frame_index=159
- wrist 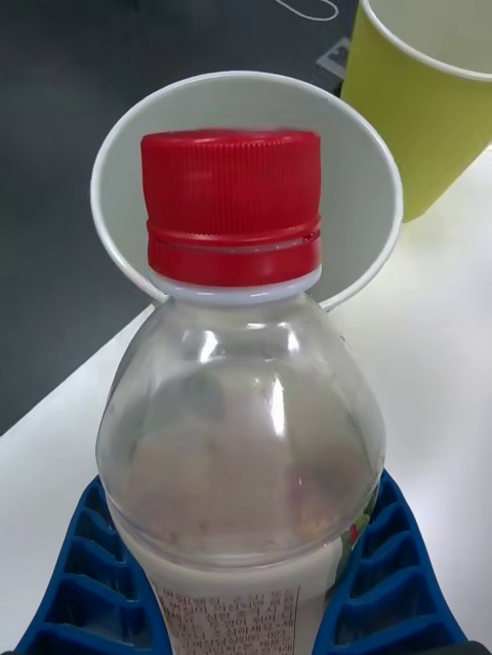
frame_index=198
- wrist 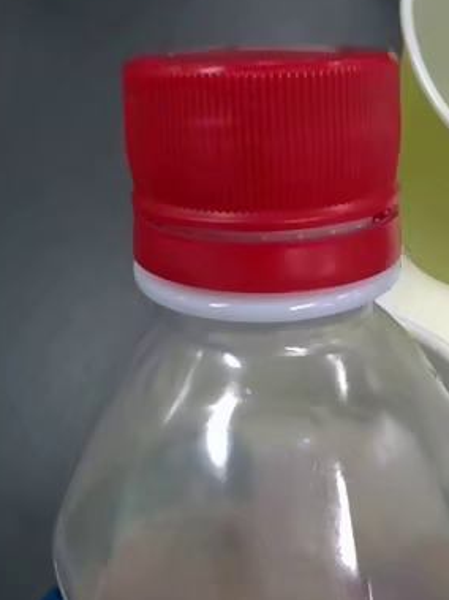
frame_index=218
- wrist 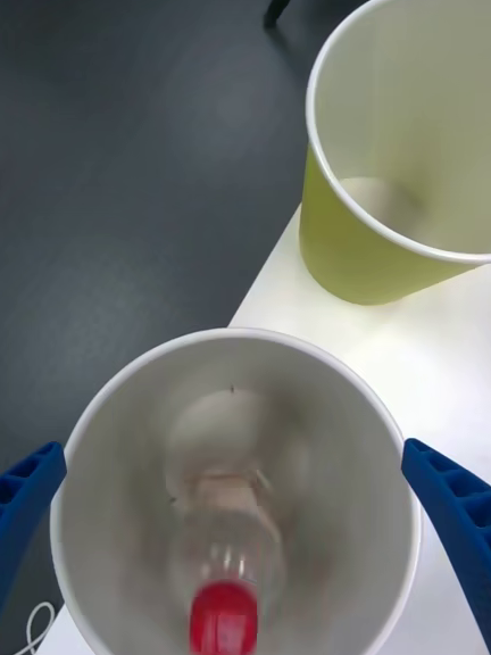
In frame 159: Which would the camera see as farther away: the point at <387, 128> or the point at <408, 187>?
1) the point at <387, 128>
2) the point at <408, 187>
2)
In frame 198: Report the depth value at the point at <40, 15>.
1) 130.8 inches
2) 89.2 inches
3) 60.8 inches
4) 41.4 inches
3)
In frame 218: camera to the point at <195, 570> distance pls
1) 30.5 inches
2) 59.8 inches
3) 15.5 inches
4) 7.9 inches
3)
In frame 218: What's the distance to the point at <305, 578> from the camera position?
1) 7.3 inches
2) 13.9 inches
2)
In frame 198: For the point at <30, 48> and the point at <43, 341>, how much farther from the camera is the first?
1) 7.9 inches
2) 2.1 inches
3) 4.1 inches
1)
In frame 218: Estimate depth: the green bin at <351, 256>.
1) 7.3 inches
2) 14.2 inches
2)
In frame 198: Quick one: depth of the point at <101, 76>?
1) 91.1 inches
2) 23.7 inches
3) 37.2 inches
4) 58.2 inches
4)
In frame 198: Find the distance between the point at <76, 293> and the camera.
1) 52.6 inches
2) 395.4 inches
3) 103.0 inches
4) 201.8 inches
1)
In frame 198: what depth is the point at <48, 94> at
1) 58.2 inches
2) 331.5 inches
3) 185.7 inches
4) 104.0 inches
1)
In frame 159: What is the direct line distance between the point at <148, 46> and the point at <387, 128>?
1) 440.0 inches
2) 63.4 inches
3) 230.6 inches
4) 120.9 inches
2)
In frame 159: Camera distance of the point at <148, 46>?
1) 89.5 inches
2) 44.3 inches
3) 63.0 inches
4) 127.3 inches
3)
